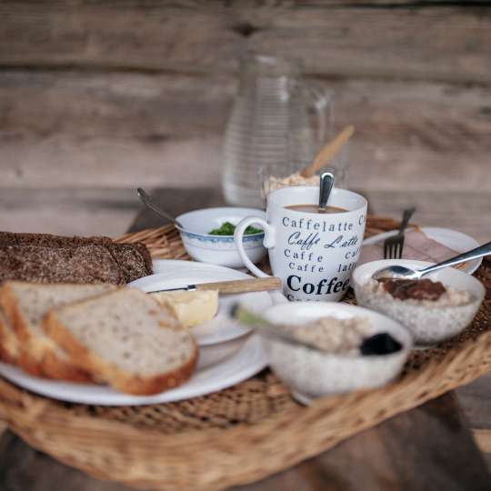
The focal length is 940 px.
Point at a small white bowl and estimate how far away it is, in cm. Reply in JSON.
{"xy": [332, 365], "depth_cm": 67.8}
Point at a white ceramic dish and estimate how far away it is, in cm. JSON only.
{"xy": [222, 325], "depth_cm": 82.2}
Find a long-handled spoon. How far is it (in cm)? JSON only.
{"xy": [292, 340], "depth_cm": 69.9}
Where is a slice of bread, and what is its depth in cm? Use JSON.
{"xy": [125, 341], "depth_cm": 73.4}
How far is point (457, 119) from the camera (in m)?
1.653
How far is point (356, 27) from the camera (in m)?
1.574
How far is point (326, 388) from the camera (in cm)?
69.0
